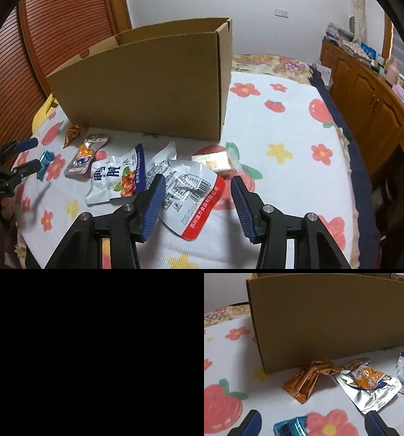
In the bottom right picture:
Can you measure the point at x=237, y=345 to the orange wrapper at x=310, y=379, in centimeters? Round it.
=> Approx. 16 centimeters
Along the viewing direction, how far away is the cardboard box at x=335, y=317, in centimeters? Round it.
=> Approx. 18 centimeters
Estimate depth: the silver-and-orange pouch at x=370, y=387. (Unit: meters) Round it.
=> Approx. 0.17 meters
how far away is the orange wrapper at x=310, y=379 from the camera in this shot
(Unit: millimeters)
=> Approx. 172 millimeters
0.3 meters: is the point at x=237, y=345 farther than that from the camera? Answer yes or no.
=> No
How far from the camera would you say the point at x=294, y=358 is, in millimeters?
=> Approx. 198 millimeters
